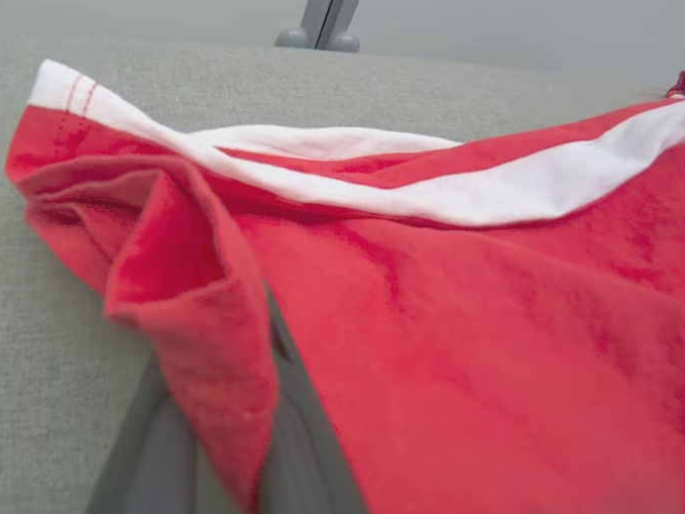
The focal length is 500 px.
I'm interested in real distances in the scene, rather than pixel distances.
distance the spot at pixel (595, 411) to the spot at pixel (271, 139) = 14.9 centimetres
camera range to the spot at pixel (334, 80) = 30.3 centimetres
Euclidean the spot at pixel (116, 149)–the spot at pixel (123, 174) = 2.2 centimetres
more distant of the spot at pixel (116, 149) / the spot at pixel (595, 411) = the spot at pixel (595, 411)
